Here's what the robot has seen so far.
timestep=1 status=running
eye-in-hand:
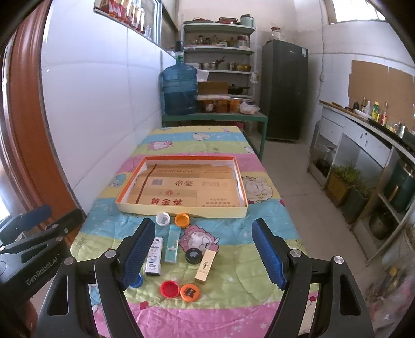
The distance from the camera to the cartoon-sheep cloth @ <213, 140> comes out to 71 cm.
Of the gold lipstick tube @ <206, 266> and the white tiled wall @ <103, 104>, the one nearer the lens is the gold lipstick tube.
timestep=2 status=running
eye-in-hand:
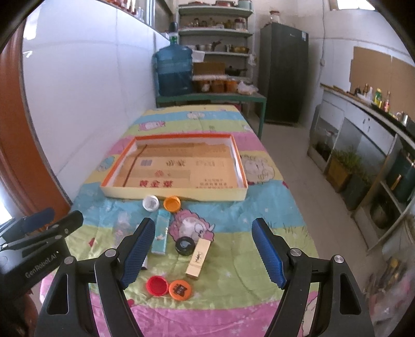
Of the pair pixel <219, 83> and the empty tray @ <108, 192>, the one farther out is pixel <219, 83>.
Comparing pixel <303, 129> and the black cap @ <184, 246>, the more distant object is pixel <303, 129>.
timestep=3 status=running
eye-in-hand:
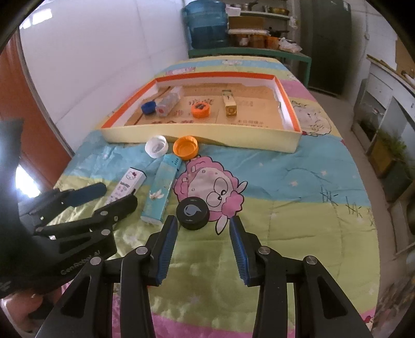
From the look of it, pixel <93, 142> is 26 cm from the camera.
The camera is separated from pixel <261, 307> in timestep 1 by 18 cm.
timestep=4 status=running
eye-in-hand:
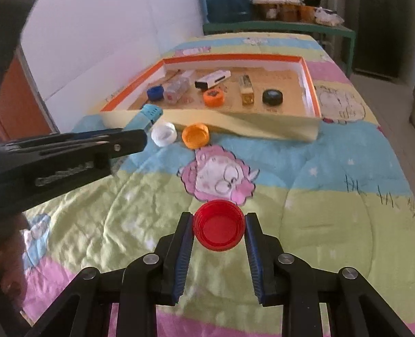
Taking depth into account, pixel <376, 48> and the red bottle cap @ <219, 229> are 227 cm apart.
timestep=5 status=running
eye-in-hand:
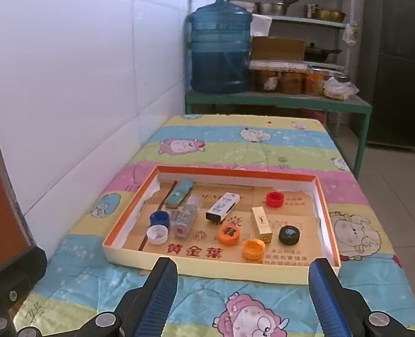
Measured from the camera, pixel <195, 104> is 123 cm away.
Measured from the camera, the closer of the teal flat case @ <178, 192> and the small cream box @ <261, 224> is the small cream box.
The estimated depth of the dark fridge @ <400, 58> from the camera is 165 cm.
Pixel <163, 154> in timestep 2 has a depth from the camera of 42 cm.
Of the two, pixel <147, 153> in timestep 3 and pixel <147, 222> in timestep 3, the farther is pixel <147, 153> in timestep 3.
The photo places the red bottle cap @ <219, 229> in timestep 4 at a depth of 12 cm.
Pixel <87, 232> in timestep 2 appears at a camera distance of 23 cm.
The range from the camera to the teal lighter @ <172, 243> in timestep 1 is 28 cm.
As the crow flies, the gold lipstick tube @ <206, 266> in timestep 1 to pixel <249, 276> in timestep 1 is 8 cm.
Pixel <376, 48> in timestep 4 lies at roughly 127 cm from the camera.
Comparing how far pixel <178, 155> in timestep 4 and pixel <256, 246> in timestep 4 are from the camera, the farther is pixel <178, 155> in timestep 4.
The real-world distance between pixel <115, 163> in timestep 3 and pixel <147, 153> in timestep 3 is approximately 5 cm.
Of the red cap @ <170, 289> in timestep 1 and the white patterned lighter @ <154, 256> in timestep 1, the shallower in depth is the red cap.
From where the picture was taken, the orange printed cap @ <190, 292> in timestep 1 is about 20 cm away.
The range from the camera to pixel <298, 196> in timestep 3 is 14 cm.
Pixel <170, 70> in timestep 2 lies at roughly 93 cm from the camera.
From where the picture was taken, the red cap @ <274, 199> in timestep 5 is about 47 cm away.
